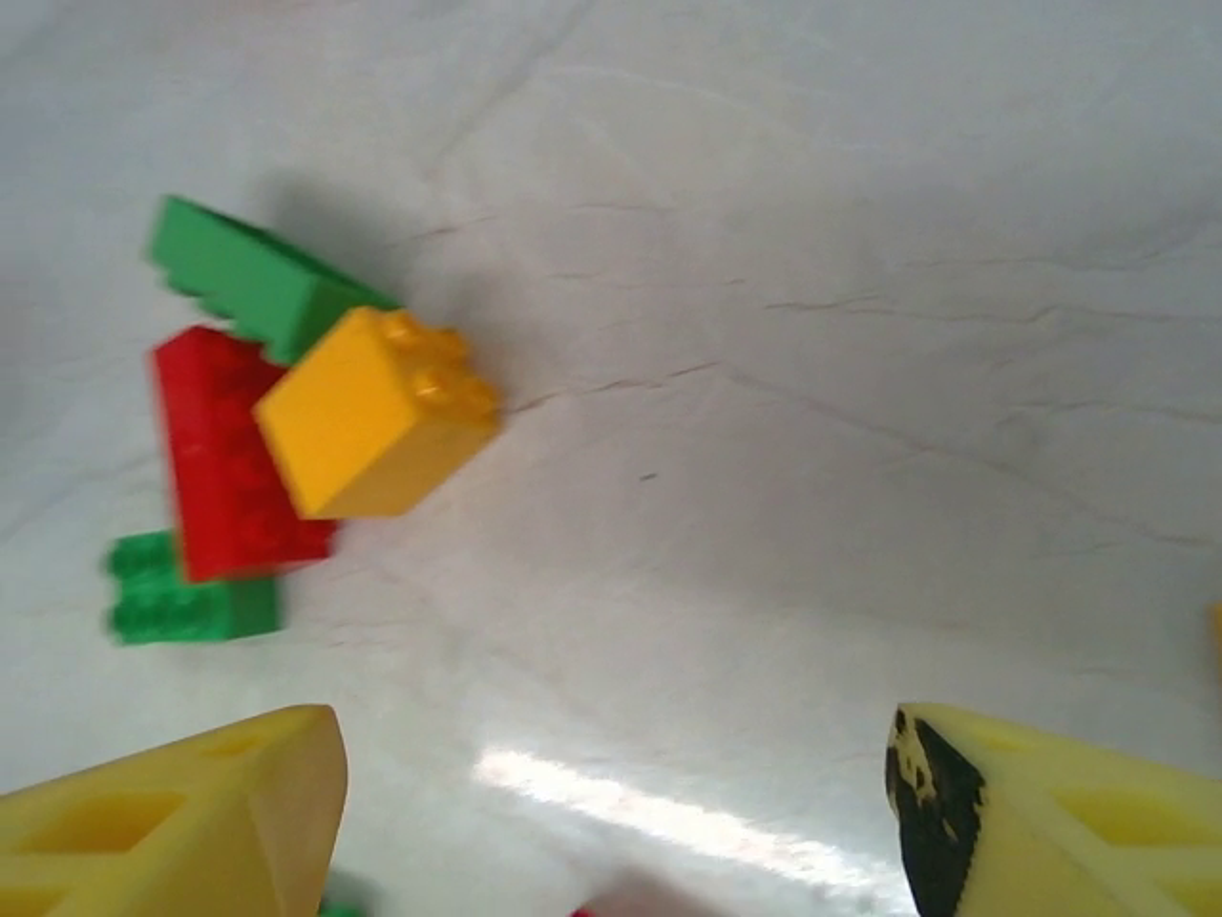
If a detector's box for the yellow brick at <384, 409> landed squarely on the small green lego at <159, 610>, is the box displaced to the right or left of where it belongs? left
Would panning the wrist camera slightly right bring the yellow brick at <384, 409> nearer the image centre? no
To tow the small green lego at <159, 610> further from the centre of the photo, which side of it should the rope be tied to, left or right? left
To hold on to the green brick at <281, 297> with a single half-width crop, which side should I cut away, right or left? right
